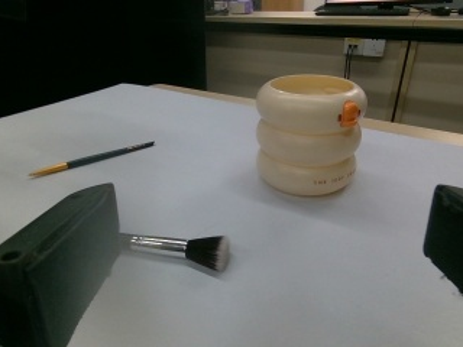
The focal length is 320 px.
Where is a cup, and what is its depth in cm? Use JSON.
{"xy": [307, 136], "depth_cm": 27.4}
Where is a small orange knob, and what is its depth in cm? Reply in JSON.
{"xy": [349, 113], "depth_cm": 26.0}
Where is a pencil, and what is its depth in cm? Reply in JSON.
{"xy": [91, 158], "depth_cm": 37.9}
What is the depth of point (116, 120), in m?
0.510
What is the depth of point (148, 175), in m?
0.350
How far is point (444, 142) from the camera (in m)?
0.451
